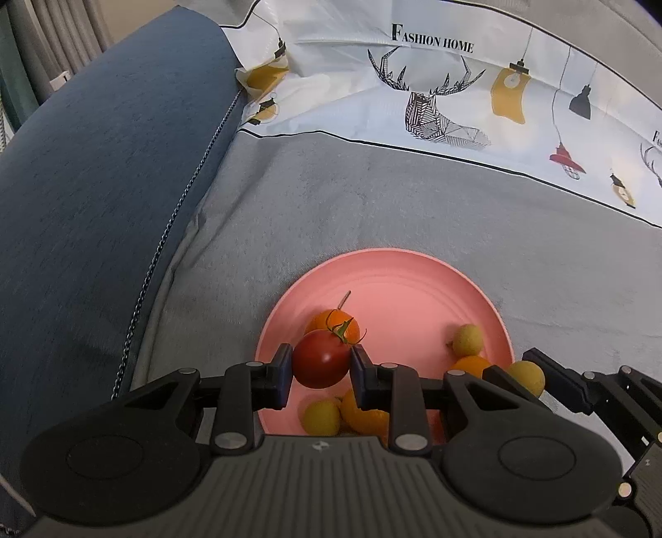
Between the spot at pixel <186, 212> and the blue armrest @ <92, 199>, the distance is 12.2 centimeters.
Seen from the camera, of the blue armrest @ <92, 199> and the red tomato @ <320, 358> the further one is the blue armrest.
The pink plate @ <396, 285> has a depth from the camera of 25.1 centimeters.
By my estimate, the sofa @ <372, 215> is 29.8 centimeters from the camera.
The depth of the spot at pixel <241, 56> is 30.4 centimeters.
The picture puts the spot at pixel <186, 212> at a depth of 28.3 centimeters.
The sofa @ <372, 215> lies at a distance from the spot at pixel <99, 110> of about 27.4 centimeters.
